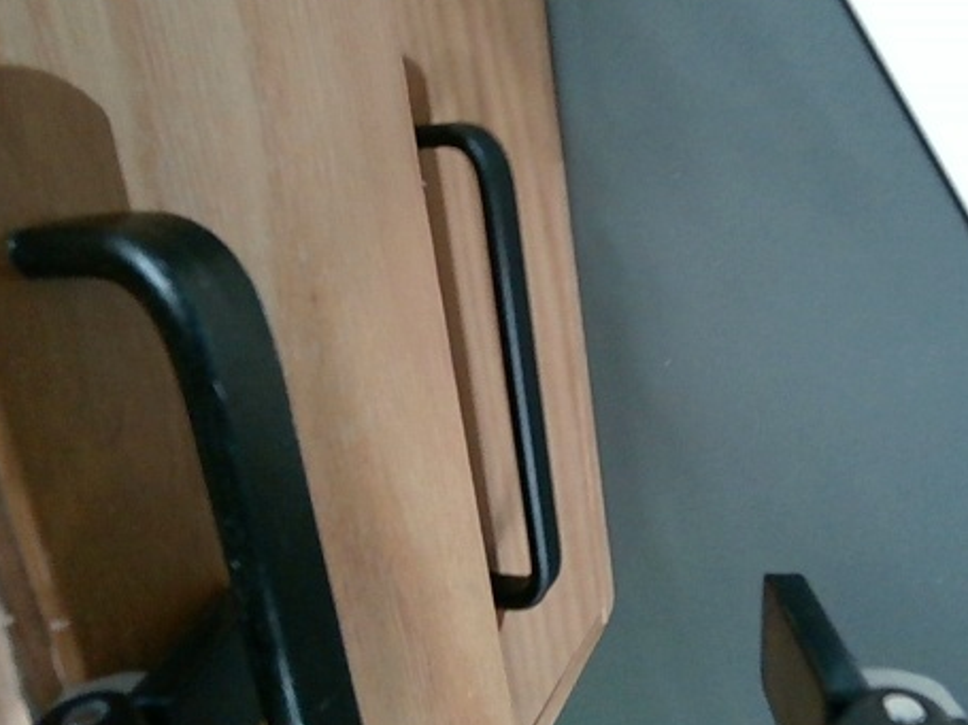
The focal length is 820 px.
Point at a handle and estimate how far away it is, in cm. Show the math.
Position in the image: (192, 285)
Opposite edges: (103, 217), (359, 712)
Apparent size = sqrt((359 - 103)**2 + (712 - 217)**2) = 557 px
Actual size ~ 7.9 cm
Depth = focal length * actual size / apparent size = 820 * 7.9 / 557 = 11.6 cm
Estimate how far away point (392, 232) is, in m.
0.20
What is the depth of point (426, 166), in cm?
27.0
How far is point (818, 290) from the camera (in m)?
0.35
